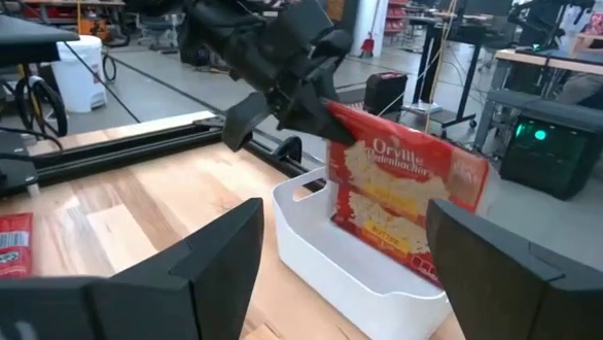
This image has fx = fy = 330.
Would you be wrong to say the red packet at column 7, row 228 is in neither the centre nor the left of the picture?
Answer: Yes.
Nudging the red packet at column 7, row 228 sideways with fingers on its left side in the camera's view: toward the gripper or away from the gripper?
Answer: Toward the gripper.
